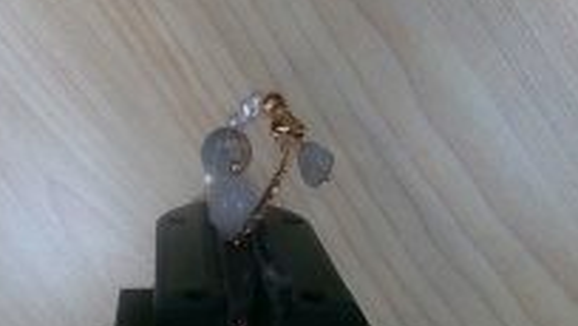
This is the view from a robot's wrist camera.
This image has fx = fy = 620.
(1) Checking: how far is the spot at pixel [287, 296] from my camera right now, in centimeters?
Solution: 8.3cm.
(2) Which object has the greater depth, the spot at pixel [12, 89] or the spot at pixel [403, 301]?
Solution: The spot at pixel [403, 301].
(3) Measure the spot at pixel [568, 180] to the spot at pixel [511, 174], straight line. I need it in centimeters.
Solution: 1.9cm.
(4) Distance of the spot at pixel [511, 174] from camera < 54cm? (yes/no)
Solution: Yes.
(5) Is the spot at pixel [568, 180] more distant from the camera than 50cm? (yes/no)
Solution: No.
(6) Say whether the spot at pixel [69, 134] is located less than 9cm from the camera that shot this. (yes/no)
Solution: No.
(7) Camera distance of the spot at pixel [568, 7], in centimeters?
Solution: 21.8cm.
